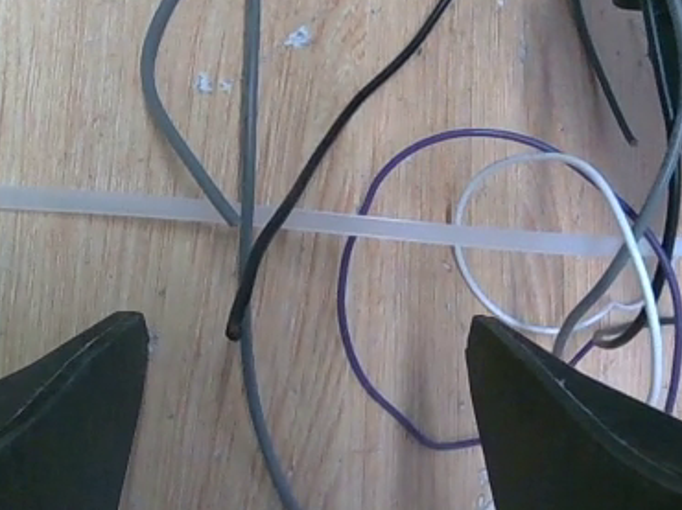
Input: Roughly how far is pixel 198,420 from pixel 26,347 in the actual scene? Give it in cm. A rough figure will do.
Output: Around 4 centimetres, point to point.
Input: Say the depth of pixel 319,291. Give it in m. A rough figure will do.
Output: I'd estimate 0.18 metres.
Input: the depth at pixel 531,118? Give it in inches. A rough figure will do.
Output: It's roughly 9 inches from the lens.
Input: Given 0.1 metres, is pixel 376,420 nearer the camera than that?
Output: no
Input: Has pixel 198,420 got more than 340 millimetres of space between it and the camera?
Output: no
